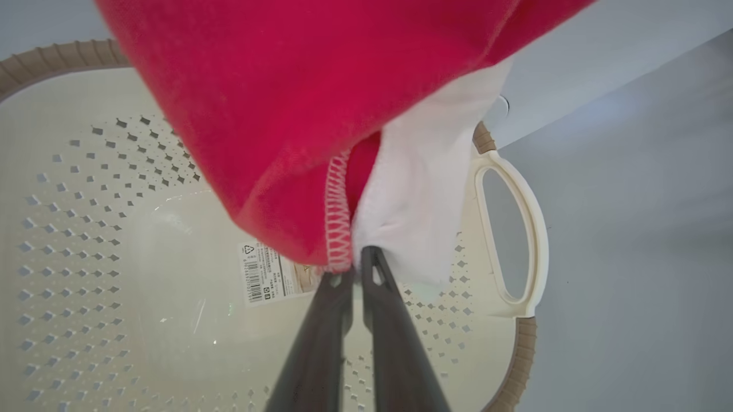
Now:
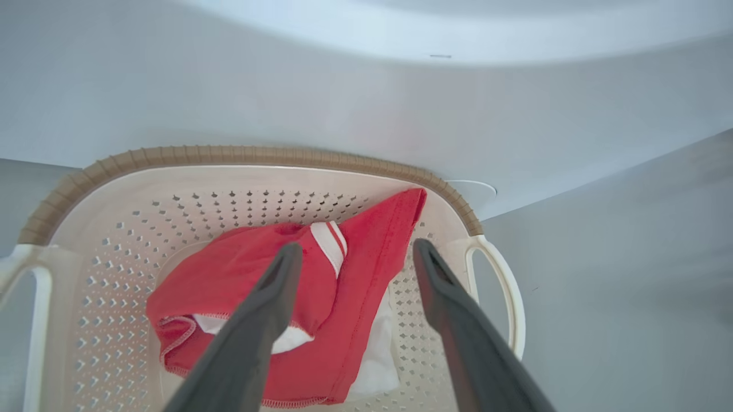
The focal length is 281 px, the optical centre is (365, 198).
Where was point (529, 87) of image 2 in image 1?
out of view
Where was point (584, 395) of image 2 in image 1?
[599, 335]
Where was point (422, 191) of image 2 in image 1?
hidden
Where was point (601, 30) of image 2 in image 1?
out of view
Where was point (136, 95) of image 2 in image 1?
out of view
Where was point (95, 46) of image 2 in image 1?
out of view
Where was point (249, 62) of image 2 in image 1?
out of view
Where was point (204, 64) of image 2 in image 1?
out of view
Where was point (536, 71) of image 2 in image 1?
out of view
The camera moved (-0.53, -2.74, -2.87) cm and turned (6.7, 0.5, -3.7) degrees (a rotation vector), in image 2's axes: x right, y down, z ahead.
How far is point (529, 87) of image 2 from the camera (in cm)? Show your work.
Match in image 1: out of view, so can't triangulate
Estimated depth ≈ 14.2 cm
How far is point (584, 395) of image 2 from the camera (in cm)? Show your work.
Match in image 1: (599, 335)
Lens distortion: too large to triangulate
Estimated depth ≈ 36.4 cm
